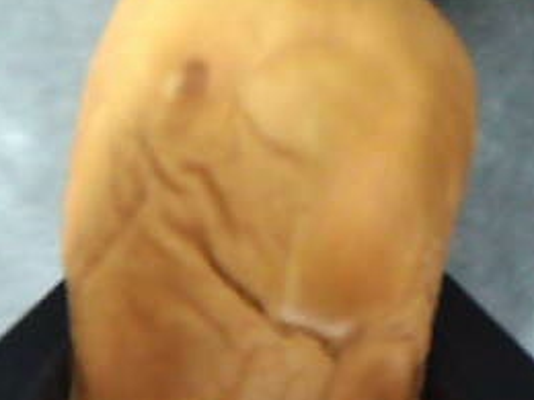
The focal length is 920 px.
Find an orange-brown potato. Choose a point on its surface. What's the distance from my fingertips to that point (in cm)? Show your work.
Where the fingertips would meet: at (243, 288), depth ~ 12.3 cm
Orange-brown potato: at (276, 142), depth ~ 9.2 cm
Ahead = object depth - fingertip depth = 9.2 - 12.3 = -3.1 cm
Right of the fingertips ~ 0.3 cm
Down from the fingertips ~ -2.2 cm
Total distance = sqrt(ahead**2 + right**2 + down**2) = sqrt((-3.1)**2 + 0.3**2 + (-2.2)**2) = 3.8 cm
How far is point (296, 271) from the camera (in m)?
0.09
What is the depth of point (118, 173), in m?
0.09
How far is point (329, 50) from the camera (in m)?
0.10
